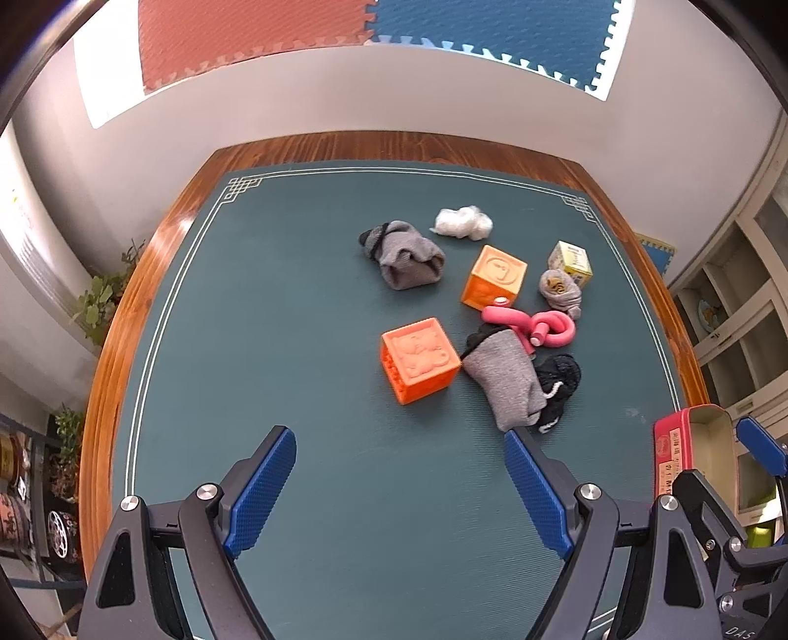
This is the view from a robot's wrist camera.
- In OpenGL-style texture coordinates with v = 0 at the bottom of the image, which has the greater v, the bundled grey sock at <404, 253> or the orange block at <419, 359>?
- The bundled grey sock
- Would shifting the orange block at <419, 359> a little to the left in the picture bring it closer to the small rolled grey sock at <562, 291> there?
- No
- If the image centre were the origin and the x-axis pointed left, would the black sock at <559, 381>'s x value be negative or positive?
- Negative
- Measuring distance in pixels from the image's bottom edge, which of the black sock at <559, 381> or the bundled grey sock at <404, 253> is farther?
- The bundled grey sock
